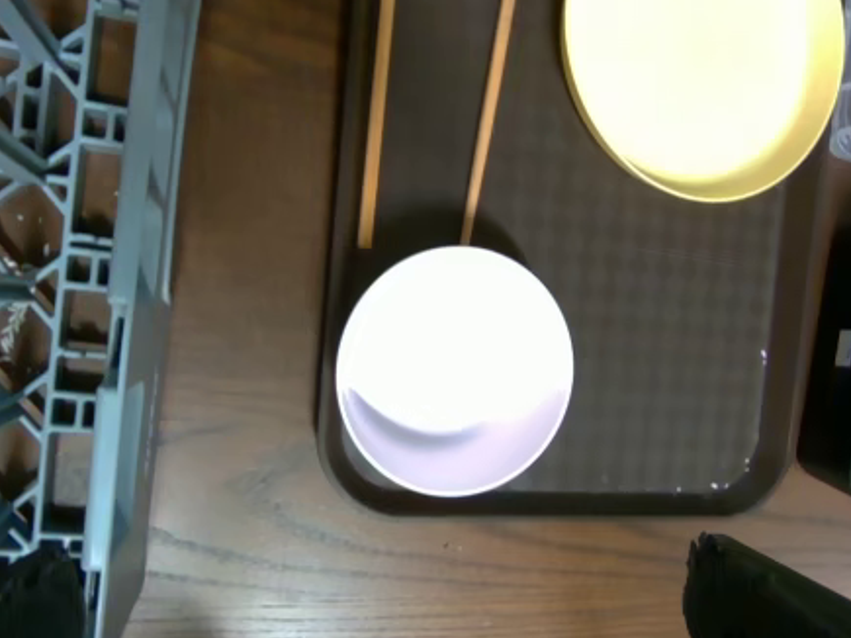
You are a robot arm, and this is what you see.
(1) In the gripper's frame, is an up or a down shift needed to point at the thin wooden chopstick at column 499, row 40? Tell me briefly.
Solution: Move up.
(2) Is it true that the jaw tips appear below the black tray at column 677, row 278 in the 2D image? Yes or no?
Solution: Yes.
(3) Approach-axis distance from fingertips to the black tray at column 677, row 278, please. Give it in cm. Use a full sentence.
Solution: The black tray at column 677, row 278 lies ahead of the gripper tips, along the gripper axis, by 29.1 cm.
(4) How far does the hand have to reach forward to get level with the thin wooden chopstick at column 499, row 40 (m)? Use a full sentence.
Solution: To be level with the thin wooden chopstick at column 499, row 40, the gripper must still advance 0.312 m.
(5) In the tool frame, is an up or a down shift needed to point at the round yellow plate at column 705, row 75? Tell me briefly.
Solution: The gripper should go up.
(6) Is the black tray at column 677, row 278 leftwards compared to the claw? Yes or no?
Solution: no
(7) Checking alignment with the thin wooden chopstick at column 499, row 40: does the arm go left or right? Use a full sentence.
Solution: Relative to the gripper, the thin wooden chopstick at column 499, row 40 is on the right.
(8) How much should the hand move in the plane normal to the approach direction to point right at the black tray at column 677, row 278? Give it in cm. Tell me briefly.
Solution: Go 18.4 cm right and 5.6 cm down.
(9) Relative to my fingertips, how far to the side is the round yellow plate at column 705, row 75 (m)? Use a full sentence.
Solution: With respect to the gripper tips, the lateral displacement of the round yellow plate at column 705, row 75 is 0.197 m right.
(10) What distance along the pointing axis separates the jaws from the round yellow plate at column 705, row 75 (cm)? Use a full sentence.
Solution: The along-axis distance from the fingertips to the round yellow plate at column 705, row 75 works out to 33.8 cm.
